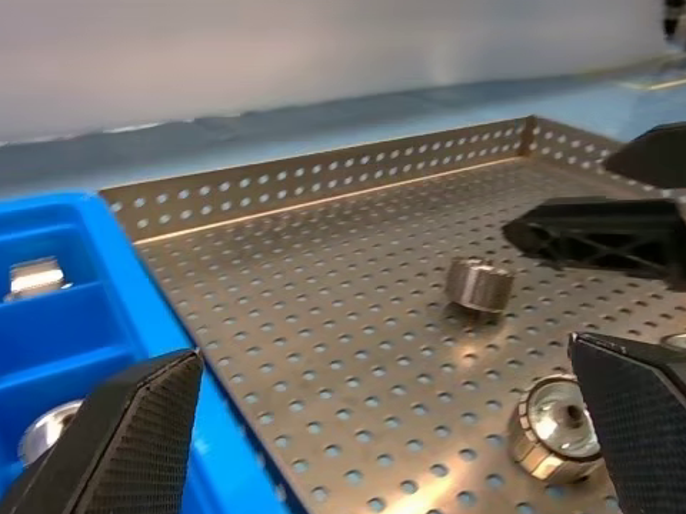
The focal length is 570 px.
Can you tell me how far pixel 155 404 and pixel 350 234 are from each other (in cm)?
32.8

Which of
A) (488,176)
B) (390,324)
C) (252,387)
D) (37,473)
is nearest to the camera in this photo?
(37,473)

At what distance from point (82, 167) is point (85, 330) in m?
0.291

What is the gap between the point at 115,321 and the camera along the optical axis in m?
0.231

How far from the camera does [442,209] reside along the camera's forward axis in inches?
17.89

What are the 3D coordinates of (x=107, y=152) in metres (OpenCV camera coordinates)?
(-0.220, -0.098, 0.527)

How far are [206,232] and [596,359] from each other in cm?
32.9

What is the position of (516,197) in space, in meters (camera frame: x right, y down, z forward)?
(0.147, -0.050, 0.484)

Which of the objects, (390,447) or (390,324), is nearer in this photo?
(390,447)

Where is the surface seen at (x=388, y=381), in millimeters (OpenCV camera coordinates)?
(22, 61, 270)

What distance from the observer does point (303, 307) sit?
0.321 m

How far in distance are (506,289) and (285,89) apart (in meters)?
0.437

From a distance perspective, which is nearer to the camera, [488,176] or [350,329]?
[350,329]

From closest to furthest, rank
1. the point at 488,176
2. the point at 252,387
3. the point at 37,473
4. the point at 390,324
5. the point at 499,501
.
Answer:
the point at 37,473
the point at 499,501
the point at 252,387
the point at 390,324
the point at 488,176

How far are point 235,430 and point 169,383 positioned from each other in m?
0.073

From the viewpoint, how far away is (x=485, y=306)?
1.039 feet

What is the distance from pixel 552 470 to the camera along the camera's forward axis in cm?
22.1

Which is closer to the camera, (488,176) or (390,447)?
(390,447)

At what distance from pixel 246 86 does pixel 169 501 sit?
60.3 cm

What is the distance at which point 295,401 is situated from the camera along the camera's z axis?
253 mm

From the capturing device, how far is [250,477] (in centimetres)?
14.1

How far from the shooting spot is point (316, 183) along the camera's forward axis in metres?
0.453

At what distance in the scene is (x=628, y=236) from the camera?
23.6 cm
